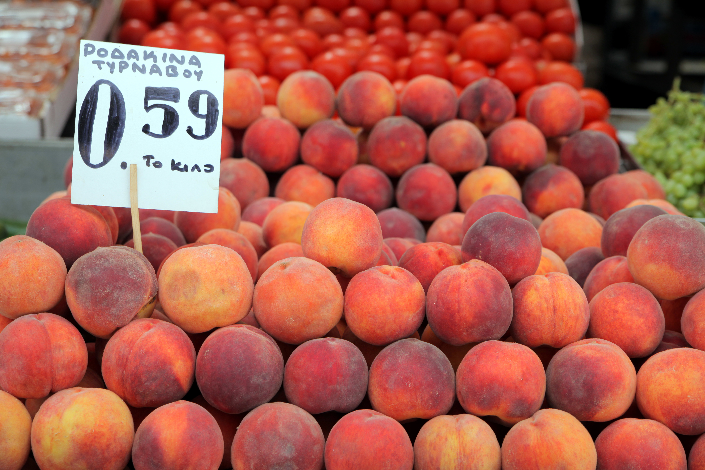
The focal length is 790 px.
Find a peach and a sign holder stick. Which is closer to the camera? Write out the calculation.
Peach: at (591, 380), depth ≈ 54.0 cm
Sign holder stick: at (135, 208), depth ≈ 61.3 cm
Comparison: 54.0 < 61.3
Closer: peach
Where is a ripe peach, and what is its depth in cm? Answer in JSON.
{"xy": [205, 287], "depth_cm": 56.3}
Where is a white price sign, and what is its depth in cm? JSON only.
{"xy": [147, 127], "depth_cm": 61.2}
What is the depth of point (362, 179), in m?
0.842
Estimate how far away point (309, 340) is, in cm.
56.5
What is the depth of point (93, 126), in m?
0.607
